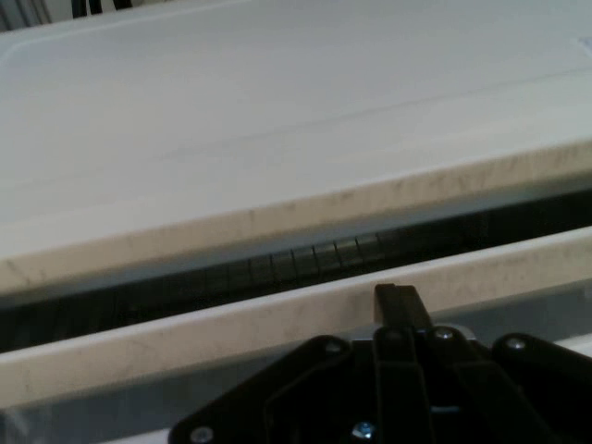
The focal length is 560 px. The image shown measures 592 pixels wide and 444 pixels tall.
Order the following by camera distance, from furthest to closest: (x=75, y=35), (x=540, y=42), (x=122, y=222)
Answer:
(x=75, y=35)
(x=540, y=42)
(x=122, y=222)

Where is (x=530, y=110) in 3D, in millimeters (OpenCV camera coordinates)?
(105, -50, 254)

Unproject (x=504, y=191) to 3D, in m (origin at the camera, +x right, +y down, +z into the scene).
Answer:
(0.089, -0.013, 0.241)

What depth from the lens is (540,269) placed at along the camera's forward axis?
224mm

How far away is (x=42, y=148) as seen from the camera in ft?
0.946

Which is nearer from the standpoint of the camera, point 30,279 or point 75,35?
point 30,279

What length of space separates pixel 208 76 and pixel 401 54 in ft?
0.374

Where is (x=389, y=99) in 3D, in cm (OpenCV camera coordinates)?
(4.7, -6.1, 28.1)

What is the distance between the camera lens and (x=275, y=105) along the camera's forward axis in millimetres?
292

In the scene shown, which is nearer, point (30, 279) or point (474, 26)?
point (30, 279)

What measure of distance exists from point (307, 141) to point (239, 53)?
0.424ft

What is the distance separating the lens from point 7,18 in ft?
2.677

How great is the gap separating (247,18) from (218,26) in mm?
22

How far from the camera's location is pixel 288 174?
239 millimetres

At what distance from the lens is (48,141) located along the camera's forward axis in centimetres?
29.3

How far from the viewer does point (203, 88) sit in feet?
1.054

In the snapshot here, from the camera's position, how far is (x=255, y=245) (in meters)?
0.236

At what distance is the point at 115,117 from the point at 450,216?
186 mm

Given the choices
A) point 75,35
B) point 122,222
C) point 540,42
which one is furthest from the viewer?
point 75,35

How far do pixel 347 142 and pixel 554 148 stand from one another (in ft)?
0.281

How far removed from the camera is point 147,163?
26.2 centimetres

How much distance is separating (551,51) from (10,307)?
0.290 m
